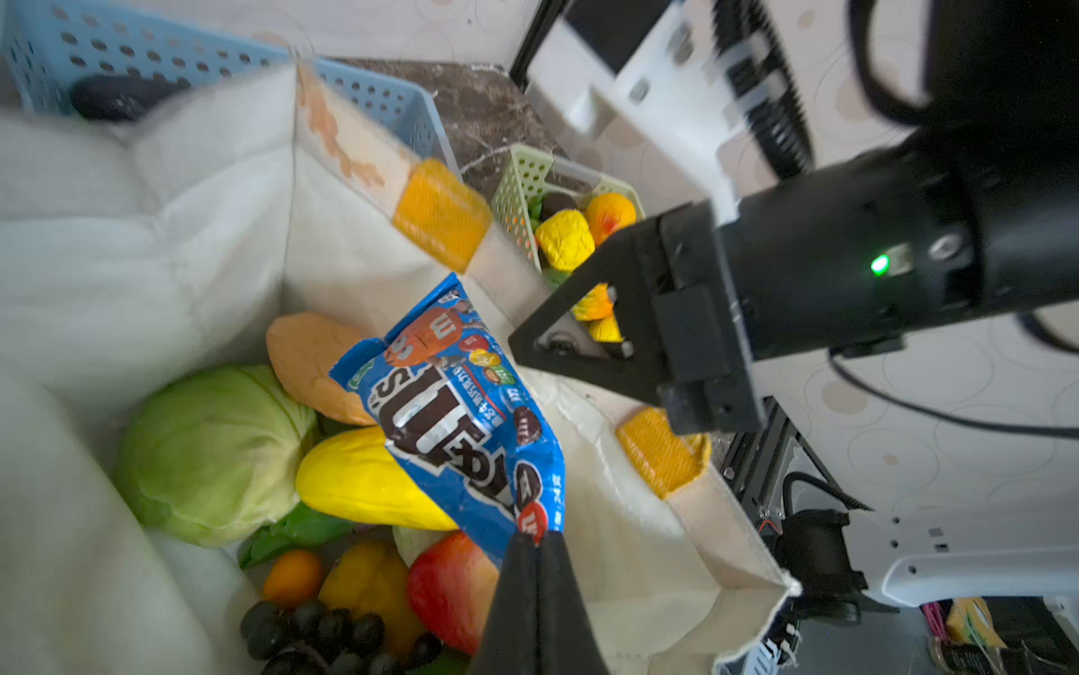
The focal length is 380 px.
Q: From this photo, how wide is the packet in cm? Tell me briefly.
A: Around 4.3 cm, I'd say.
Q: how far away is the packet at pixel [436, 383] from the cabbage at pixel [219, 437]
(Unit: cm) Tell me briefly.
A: Best guess: 15.8 cm.
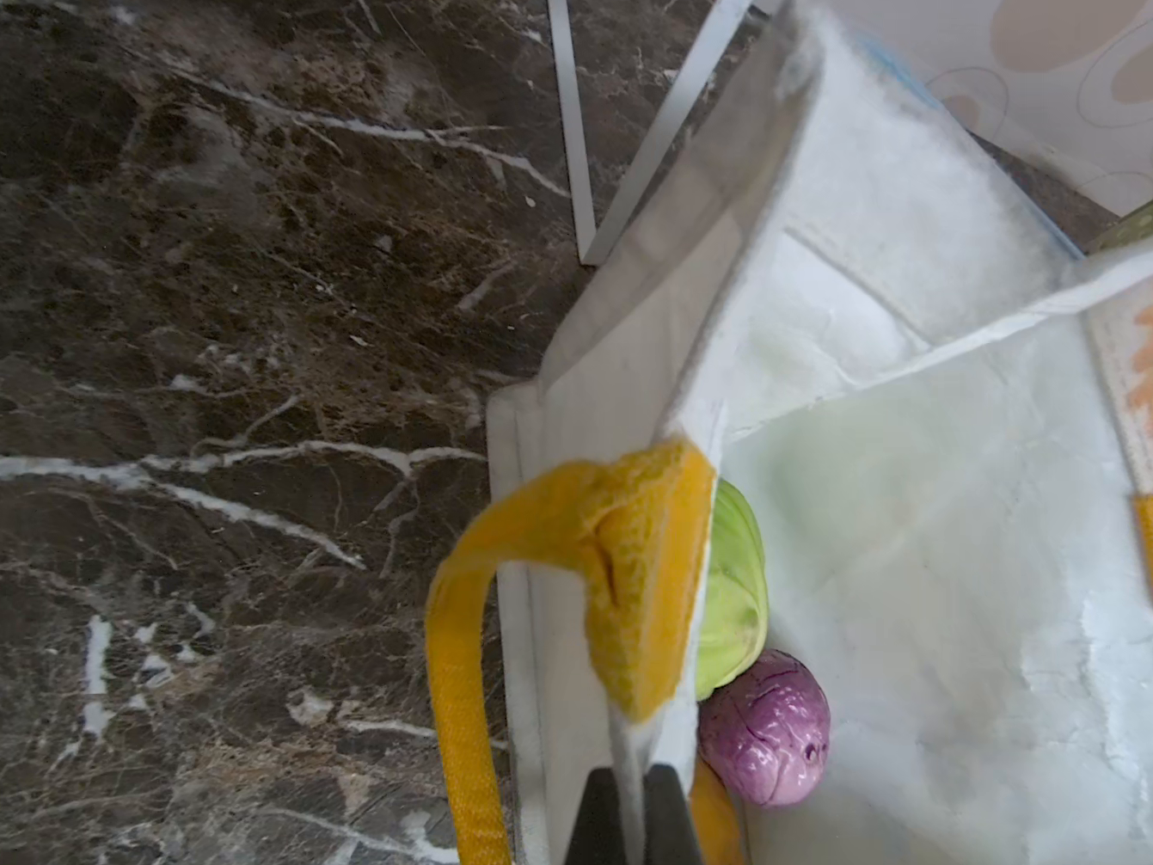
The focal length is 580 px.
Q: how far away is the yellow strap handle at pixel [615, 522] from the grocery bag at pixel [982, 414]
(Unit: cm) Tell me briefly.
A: Best guess: 16.9 cm.
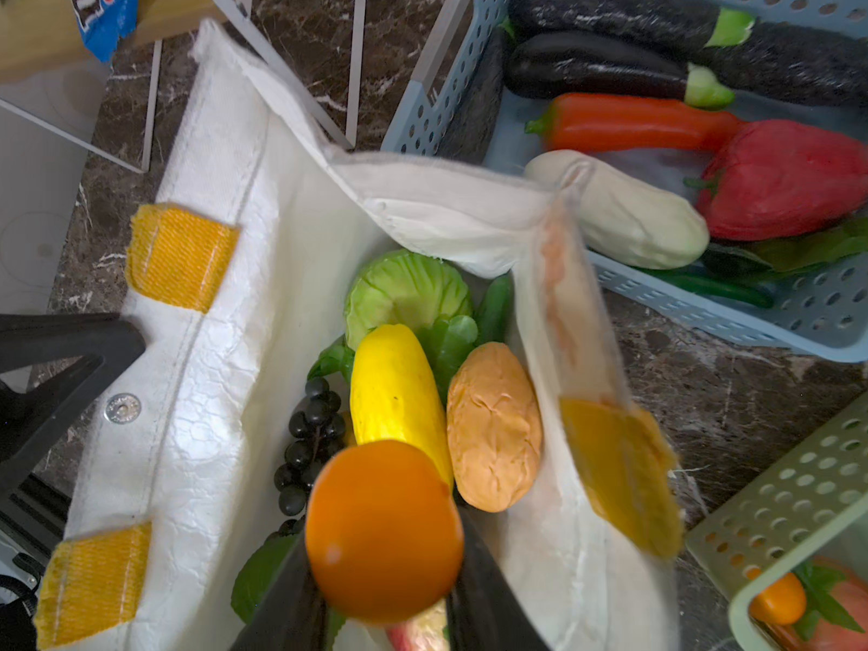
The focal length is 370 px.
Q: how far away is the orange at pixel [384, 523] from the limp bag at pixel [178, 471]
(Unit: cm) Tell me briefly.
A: Best guess: 16.1 cm.
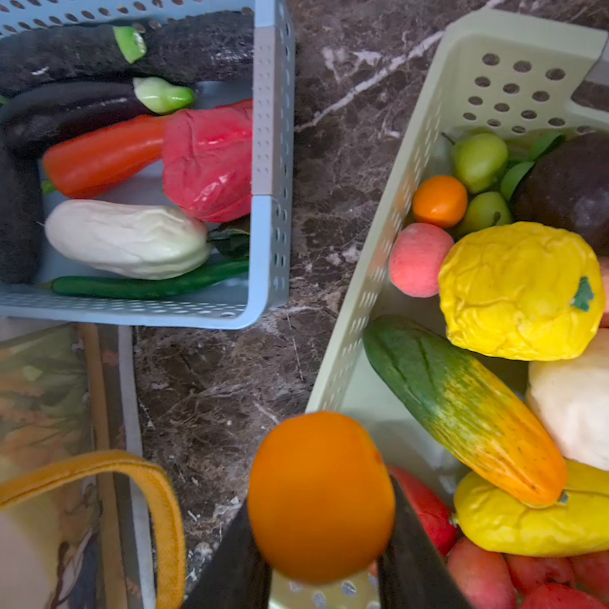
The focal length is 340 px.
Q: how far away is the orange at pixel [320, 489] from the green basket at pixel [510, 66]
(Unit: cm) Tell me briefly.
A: Best guess: 18.5 cm.
